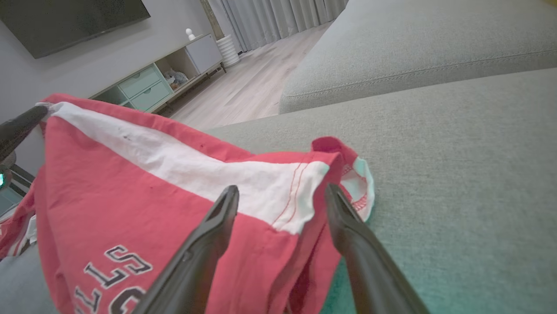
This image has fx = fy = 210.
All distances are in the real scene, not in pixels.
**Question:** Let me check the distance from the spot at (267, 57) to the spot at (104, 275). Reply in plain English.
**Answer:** The distance separating the spot at (267, 57) and the spot at (104, 275) is roughly 116.8 in.

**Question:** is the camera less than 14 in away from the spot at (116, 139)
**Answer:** Yep.

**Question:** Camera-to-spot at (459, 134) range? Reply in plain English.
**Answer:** The distance from the camera to the spot at (459, 134) comes out to 6.2 in.

